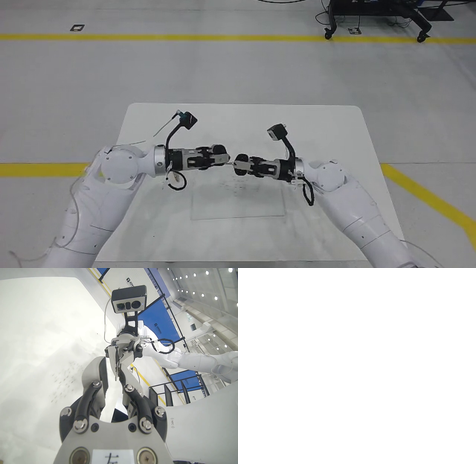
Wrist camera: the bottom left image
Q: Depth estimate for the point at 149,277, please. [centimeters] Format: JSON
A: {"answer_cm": 203.7}
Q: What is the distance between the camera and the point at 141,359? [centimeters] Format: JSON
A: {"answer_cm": 272.1}
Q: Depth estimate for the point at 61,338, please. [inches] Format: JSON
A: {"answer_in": 12.3}
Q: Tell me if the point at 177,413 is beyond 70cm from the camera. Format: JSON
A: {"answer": false}
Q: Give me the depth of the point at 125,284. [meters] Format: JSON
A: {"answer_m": 2.252}
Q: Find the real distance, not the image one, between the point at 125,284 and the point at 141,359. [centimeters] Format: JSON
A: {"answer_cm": 211.1}
